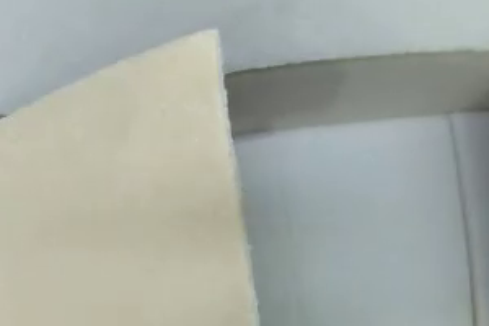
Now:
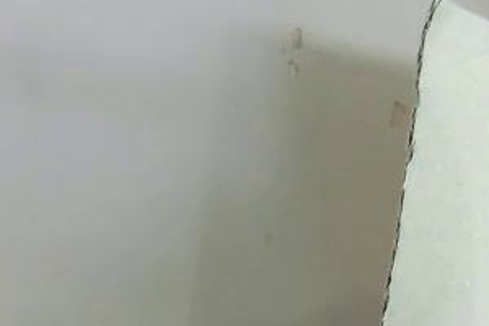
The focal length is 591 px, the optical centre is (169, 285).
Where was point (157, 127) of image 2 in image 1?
out of view
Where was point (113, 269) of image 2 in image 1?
out of view
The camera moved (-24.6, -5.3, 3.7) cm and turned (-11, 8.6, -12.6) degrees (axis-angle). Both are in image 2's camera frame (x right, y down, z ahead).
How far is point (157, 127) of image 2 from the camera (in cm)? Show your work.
Same point in image 1: out of view, so can't triangulate
Depth by eye ~ 26.2 cm
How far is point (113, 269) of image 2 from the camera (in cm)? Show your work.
Same point in image 1: out of view, so can't triangulate
Depth by eye ~ 27.7 cm
